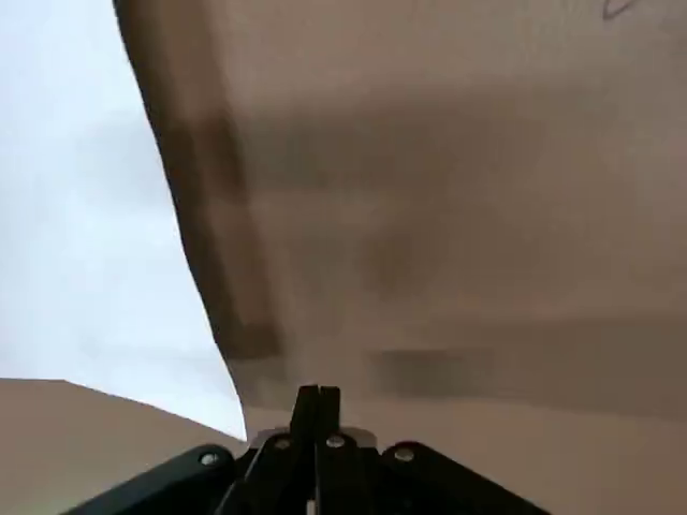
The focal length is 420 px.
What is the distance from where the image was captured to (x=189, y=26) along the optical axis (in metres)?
0.145

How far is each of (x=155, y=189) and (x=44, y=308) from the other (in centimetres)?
11.8

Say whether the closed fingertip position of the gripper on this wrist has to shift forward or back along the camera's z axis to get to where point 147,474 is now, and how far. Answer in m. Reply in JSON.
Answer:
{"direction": "back", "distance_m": 0.058}

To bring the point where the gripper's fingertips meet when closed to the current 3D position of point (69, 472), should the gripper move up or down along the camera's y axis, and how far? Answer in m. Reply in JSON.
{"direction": "down", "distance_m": 0.099}

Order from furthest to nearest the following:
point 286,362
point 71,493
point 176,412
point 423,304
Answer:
point 71,493
point 176,412
point 286,362
point 423,304

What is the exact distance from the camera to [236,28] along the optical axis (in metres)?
0.140

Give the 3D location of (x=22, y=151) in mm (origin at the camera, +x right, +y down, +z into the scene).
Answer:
(-149, -50, 190)

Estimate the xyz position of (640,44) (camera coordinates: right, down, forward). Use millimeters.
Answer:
(77, -56, 108)

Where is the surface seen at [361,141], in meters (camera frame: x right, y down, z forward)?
(0.006, -0.040, 0.142)

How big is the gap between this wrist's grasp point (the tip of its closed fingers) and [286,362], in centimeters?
4.1

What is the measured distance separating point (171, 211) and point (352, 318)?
0.089 m

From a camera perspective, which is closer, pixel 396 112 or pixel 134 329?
pixel 396 112

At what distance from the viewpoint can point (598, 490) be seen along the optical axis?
16.4cm

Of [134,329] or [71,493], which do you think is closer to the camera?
[134,329]

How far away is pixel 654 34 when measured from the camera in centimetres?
10.7

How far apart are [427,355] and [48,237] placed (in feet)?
0.630

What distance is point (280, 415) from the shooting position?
8.11 inches

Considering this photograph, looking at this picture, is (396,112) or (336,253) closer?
(396,112)

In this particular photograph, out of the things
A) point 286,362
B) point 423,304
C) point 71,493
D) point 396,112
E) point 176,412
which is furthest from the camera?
point 71,493

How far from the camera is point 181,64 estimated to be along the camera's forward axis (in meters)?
0.151

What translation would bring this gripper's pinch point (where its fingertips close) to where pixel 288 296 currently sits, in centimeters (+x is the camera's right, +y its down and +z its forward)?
(-1.5, -3.9, 2.1)

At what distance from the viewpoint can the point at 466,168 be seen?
5.28 inches

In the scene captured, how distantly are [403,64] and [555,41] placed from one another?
0.140 ft

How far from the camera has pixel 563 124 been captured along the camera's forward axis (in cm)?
12.0

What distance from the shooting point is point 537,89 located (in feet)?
0.391

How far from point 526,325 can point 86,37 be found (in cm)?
19.7

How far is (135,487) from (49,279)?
17.3cm
